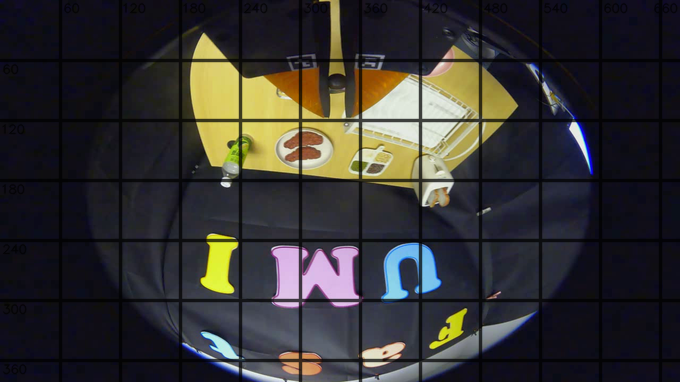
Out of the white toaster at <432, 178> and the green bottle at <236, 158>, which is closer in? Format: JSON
{"estimate": "green bottle"}

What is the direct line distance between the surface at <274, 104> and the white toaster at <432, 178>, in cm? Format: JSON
{"estimate_cm": 59.7}

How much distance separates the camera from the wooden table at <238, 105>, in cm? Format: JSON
{"estimate_cm": 41.1}

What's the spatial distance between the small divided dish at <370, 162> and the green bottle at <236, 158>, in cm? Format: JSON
{"estimate_cm": 47.9}

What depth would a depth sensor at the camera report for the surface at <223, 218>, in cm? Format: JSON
{"estimate_cm": 63.6}

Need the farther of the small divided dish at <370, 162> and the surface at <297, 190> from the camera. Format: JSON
{"estimate": "surface at <297, 190>"}

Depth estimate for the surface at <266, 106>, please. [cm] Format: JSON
{"estimate_cm": 43.6}

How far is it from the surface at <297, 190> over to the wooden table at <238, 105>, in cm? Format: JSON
{"estimate_cm": 49.8}

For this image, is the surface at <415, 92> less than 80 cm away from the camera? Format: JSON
{"estimate": true}

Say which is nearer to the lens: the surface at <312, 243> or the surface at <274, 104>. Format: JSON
{"estimate": "surface at <274, 104>"}

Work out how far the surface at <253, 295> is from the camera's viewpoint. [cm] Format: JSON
{"estimate_cm": 47.2}

